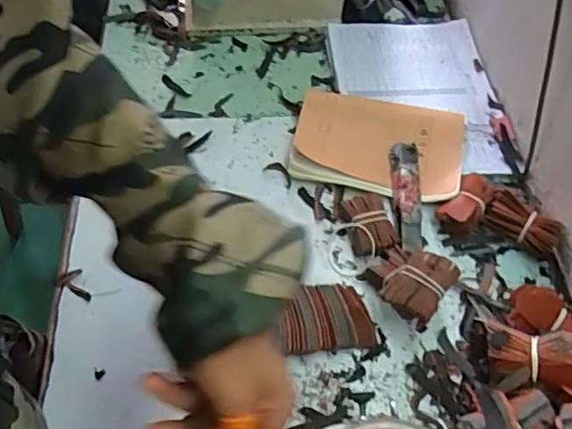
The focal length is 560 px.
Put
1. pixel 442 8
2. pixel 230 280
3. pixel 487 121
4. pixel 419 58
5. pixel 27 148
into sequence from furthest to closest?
pixel 442 8 → pixel 419 58 → pixel 487 121 → pixel 27 148 → pixel 230 280

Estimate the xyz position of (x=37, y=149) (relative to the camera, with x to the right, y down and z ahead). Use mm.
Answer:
(-158, -42, 352)

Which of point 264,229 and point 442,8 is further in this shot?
point 442,8

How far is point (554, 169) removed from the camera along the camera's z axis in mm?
640

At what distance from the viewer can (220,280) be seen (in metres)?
0.313

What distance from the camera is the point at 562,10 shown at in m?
0.593

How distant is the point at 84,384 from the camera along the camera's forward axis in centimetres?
52.7

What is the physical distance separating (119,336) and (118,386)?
5.2 centimetres

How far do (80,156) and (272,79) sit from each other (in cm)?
47.9

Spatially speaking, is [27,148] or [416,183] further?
[416,183]

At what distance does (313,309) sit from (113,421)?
0.214 m

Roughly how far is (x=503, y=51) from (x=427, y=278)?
466mm

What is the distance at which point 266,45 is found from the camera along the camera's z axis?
2.675 feet

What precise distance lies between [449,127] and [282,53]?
0.269 meters

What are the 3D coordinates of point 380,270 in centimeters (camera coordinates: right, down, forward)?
(10.0, 5.9, 59.6)

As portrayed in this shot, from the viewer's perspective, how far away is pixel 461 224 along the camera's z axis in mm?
616

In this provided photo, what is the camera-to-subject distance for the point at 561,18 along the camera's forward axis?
0.598m

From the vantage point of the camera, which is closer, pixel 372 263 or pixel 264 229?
pixel 264 229

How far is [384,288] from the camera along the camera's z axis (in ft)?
1.805

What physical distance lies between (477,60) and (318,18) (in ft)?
0.771

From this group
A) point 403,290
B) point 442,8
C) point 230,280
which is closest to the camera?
point 230,280

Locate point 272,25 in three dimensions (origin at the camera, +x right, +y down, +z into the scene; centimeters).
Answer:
(-2.0, -27.8, 82.5)

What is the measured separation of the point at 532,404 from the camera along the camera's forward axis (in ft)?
1.613
